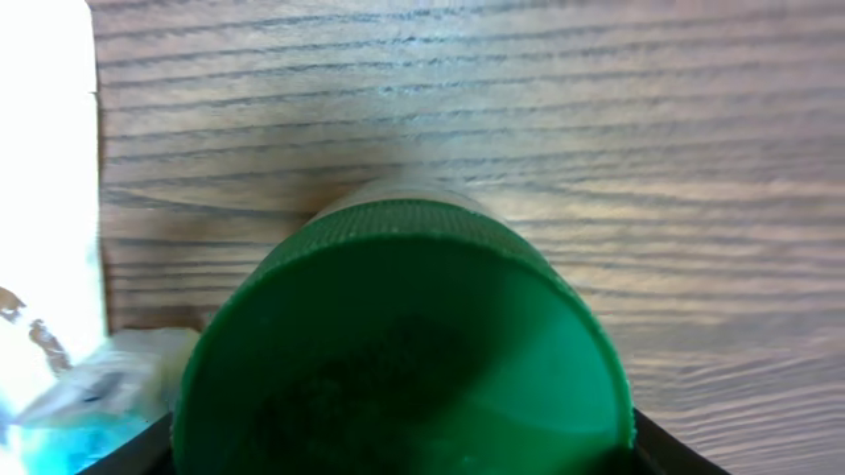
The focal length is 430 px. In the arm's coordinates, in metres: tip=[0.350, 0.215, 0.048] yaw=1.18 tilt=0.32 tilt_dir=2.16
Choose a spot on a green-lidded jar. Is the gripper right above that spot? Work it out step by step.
Green-lidded jar: at (405, 355)
Going straight down, the gripper lands at: (391, 312)
Gap right in the image: about -0.007 m (measured in the arm's xy plane; from this camera angle, the point appears right of the landing spot)
Gap up in the image: about 0.022 m (measured in the arm's xy plane; from this camera angle, the point appears below the landing spot)
Image right, in the arm's axes = (cos(yaw), sin(yaw)) = (cos(1.18), sin(1.18)) = (0.381, 0.925)
Image up, in the arm's axes = (-sin(yaw), cos(yaw)) = (-0.925, 0.381)
Move = gap right * image right + gap up * image up = -0.007 * (0.381, 0.925) + 0.022 * (-0.925, 0.381) = (-0.023, 0.002) m
New position = tip + move = (0.350, 0.215) + (-0.023, 0.002) = (0.327, 0.217) m
Distance to move = sqrt((-0.023)^2 + 0.002^2) = 0.023 m
Lined up (within 0.02 m)? 0.023 >= 0.02, so no
